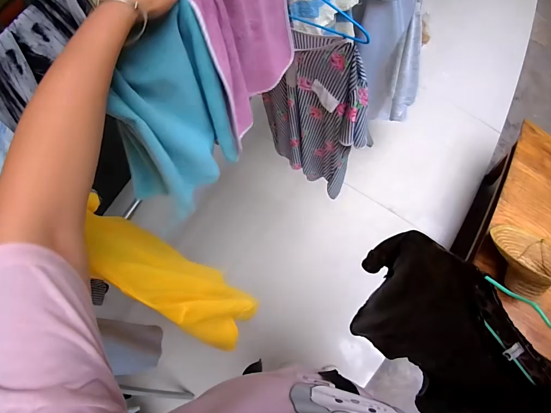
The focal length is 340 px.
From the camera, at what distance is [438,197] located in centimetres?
164.5

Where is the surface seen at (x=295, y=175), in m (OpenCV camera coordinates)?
(0.100, -0.153, 1.675)

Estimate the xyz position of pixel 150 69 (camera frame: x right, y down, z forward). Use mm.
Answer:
(-163, -176, 385)

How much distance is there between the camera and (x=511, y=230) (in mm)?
1017

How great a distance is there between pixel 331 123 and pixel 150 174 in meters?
0.470

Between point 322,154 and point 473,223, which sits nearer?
point 322,154

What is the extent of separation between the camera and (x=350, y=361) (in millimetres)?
1543

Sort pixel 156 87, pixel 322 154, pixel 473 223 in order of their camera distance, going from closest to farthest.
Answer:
pixel 156 87 < pixel 322 154 < pixel 473 223

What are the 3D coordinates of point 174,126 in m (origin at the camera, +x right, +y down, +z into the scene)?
(-0.147, -0.116, 0.462)

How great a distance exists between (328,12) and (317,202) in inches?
39.96

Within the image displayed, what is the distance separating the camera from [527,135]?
112.5cm

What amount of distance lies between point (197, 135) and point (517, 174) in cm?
125.1

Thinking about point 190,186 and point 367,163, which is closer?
point 190,186

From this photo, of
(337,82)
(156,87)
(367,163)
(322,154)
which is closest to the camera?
(156,87)

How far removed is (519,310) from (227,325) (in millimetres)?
1058

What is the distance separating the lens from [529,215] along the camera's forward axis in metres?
1.049

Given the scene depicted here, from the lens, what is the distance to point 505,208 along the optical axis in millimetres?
1080

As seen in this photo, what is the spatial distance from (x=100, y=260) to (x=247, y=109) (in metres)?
0.374

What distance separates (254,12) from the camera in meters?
0.501

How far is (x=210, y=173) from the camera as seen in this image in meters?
0.608

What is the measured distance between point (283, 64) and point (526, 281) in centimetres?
99.4

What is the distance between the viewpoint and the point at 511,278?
3.106 ft

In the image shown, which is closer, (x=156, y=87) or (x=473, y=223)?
(x=156, y=87)
